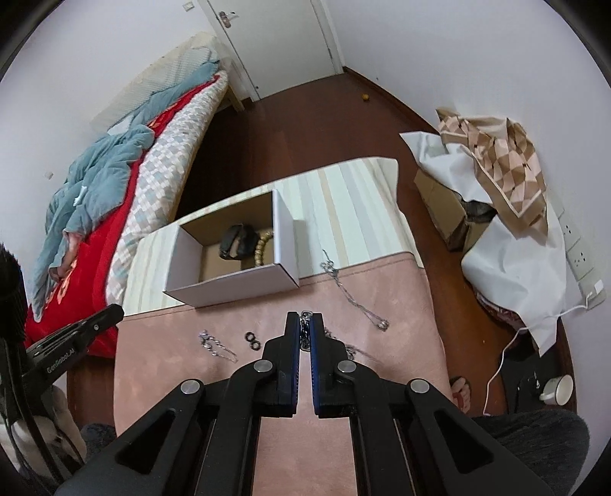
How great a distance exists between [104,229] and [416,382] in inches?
31.39

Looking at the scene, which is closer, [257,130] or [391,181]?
[391,181]

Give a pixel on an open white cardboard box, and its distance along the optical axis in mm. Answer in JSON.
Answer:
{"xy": [233, 284], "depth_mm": 278}

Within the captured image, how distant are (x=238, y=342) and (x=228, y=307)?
56 millimetres

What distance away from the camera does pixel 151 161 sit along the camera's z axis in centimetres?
67.3

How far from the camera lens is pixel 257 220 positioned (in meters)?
0.354

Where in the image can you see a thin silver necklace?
(214,345)

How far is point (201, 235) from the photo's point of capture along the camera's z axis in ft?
1.219

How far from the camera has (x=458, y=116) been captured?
57.6 centimetres

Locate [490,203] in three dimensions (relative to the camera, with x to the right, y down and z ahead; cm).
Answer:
(51.6, -15.3, 48.4)

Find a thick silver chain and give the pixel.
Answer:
(304, 328)

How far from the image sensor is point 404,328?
240 millimetres

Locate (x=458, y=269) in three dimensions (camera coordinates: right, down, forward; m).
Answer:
(0.508, 0.034, 0.654)

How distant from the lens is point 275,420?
228 millimetres

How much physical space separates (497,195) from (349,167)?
1.529 ft

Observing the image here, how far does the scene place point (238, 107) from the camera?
1.815m

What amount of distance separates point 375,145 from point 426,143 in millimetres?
433

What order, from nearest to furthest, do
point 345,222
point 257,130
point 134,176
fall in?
point 345,222, point 134,176, point 257,130

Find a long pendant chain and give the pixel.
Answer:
(351, 298)

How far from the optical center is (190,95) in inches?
43.78

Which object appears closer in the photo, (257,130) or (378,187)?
(378,187)
